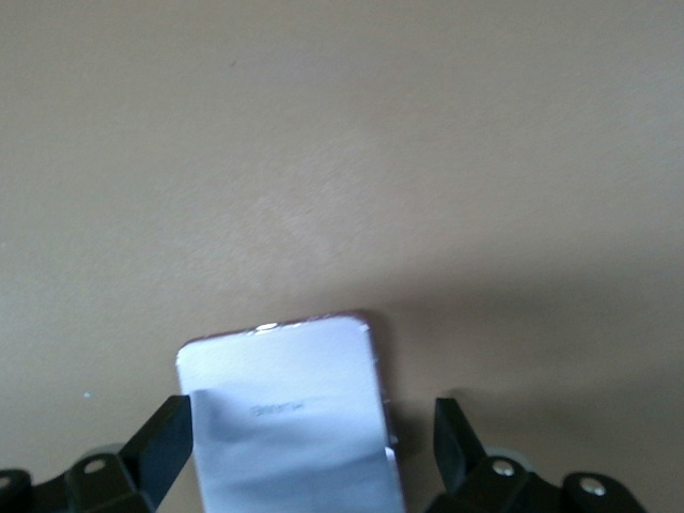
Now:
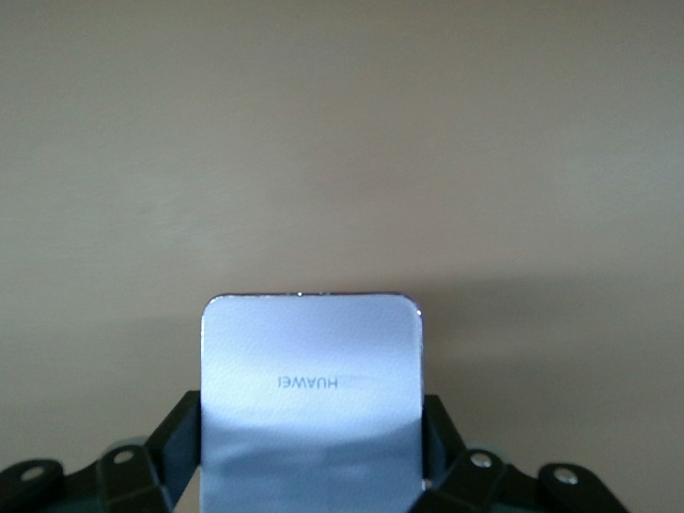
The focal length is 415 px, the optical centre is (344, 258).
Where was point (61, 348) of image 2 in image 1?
[164, 266]
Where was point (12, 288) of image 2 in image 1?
[94, 197]
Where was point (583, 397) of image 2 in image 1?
out of view
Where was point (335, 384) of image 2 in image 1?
moved
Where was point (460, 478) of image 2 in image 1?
on the gripper
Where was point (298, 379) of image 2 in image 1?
moved
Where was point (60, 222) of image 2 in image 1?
[139, 100]
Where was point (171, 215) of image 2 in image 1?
[279, 55]
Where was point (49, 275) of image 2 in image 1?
[136, 171]
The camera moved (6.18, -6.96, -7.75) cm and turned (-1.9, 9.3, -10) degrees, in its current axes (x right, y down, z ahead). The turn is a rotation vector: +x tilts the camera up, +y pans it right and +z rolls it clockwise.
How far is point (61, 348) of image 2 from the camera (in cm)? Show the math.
Same point in image 1: (164, 266)
Lens distortion: small
Corrected for the turn = (164, 266) rotated by (1.9, -9.3, 10) degrees = (80, 212)
Shift in y = 212 - 348 = -136 px
Pixels from centre = 212 - 258 = -46 px
Depth = (focal length * move down - pixels from centre * move ahead) / shift = (415 * (-6.96) - (-46) * (-7.75)) / (-136) = (-2888.4 - 356.5) / (-136) = -3244.9 / (-136) = 23.9 cm
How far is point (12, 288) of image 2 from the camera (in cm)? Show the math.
Same point in image 1: (94, 197)
Lens distortion: small
Corrected for the turn = (94, 197) rotated by (1.9, -9.3, 10) degrees = (8, 120)
Shift in y = 120 - 288 = -168 px
Pixels from centre = 120 - 258 = -138 px
Depth = (focal length * move down - pixels from centre * move ahead) / shift = (415 * (-6.96) - (-138) * (-7.75)) / (-168) = (-2888.4 - 1069.5) / (-168) = -3957.9 / (-168) = 23.6 cm
